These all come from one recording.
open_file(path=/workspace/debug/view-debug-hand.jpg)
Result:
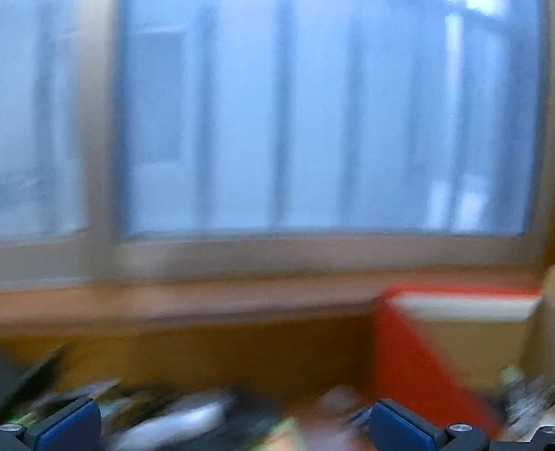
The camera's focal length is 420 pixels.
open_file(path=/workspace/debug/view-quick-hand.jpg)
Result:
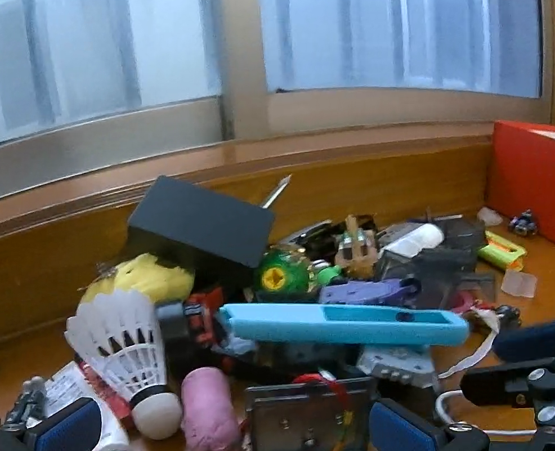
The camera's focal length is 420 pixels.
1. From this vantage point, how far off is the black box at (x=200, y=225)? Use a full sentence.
Seen from the camera, the black box at (x=200, y=225) lies at a depth of 28.8 cm.
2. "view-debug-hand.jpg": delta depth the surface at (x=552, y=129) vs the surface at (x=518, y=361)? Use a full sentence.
How much farther the surface at (x=552, y=129) is than the surface at (x=518, y=361) from the camera: 11.1 cm.
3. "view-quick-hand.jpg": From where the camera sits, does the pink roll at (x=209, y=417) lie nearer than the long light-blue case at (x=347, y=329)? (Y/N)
Y
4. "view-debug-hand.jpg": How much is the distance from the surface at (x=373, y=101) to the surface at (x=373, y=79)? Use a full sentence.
A string stretched from the surface at (x=373, y=101) to the surface at (x=373, y=79) would measure 3.2 cm.
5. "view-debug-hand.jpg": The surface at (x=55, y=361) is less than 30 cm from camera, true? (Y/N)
N
